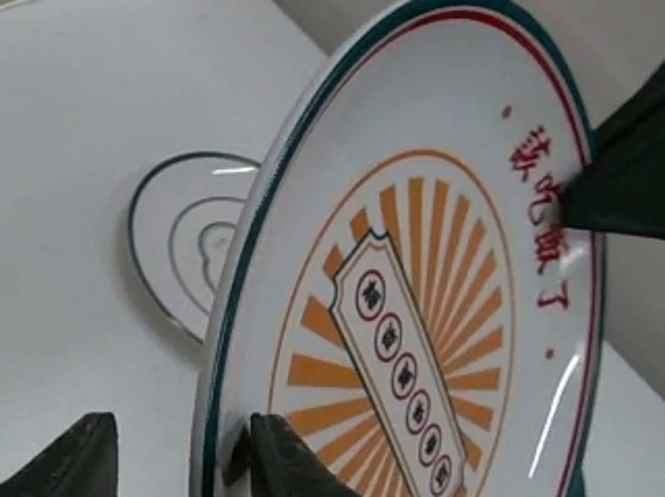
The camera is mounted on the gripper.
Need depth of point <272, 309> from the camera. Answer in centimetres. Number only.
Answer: 14.7
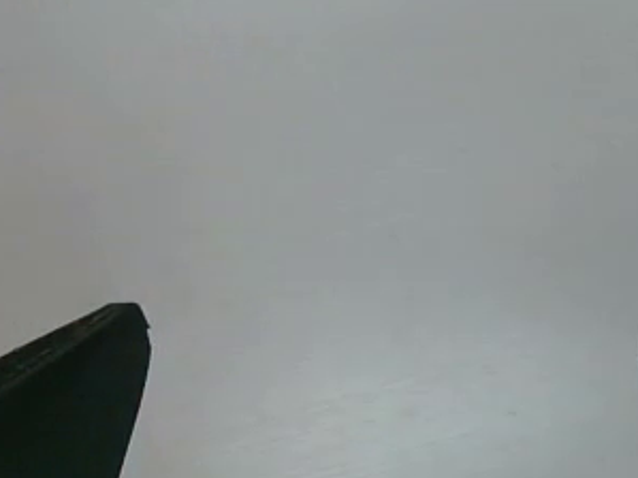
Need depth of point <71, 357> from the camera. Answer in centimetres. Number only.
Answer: 12.6
